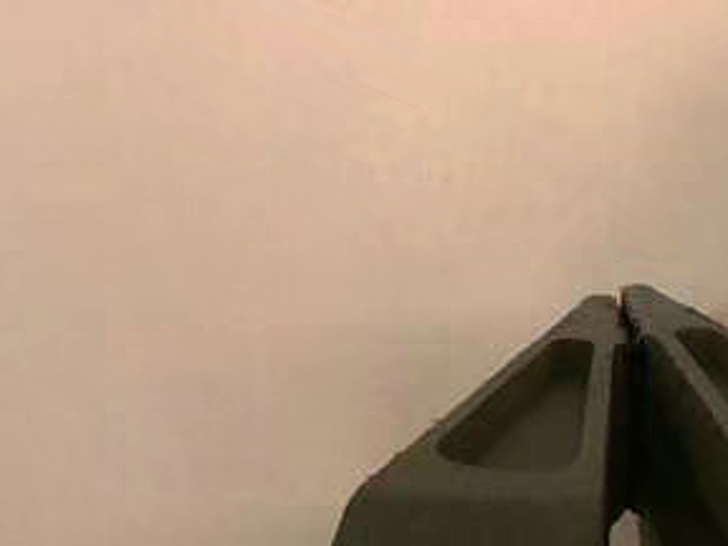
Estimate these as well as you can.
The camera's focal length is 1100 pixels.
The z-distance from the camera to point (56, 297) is 41.5 centimetres.
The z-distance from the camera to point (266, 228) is 41.0 centimetres.
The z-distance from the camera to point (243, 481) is 39.4 centimetres.
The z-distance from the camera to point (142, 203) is 41.8 centimetres.
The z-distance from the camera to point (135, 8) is 43.4 centimetres.
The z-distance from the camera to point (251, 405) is 39.8 centimetres.
